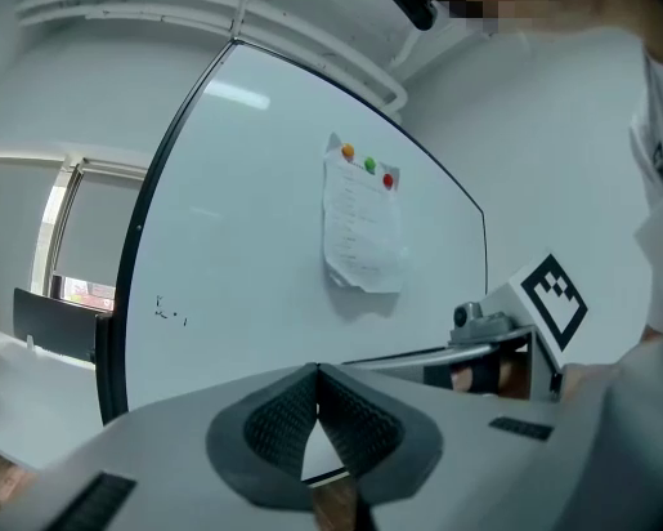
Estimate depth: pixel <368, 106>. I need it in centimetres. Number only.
43.3
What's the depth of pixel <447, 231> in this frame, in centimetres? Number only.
58.4
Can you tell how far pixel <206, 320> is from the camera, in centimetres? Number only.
21.5
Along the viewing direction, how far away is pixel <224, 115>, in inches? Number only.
9.3
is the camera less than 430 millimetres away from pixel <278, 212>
yep
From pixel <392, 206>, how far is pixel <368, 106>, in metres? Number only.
0.293
